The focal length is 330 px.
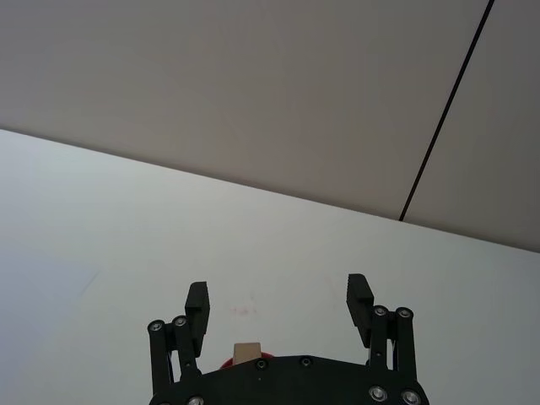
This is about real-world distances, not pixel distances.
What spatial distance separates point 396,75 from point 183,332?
32.6cm

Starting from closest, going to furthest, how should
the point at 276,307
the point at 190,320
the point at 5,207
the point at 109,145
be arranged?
the point at 190,320 < the point at 276,307 < the point at 5,207 < the point at 109,145

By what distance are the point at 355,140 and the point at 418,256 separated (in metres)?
0.15

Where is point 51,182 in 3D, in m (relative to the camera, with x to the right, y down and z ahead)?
(-0.274, -0.025, 0.408)

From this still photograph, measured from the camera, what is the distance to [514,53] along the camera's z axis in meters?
0.32

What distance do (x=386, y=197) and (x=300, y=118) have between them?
0.15 meters

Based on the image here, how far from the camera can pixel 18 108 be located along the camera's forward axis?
18.80 inches

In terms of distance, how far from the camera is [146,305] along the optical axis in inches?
11.74

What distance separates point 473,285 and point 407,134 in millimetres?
184

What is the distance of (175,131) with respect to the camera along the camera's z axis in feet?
1.44

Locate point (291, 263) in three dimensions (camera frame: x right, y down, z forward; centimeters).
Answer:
(2.1, 6.6, 35.6)

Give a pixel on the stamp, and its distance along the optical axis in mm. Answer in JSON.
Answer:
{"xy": [245, 349], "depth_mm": 230}

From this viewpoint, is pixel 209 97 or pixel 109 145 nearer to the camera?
pixel 209 97

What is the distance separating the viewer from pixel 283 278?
342 mm

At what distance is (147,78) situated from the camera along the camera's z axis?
0.41 metres

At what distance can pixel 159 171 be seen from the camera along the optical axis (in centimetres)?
44.8

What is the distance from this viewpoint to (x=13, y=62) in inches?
17.22

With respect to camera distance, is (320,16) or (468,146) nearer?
(320,16)
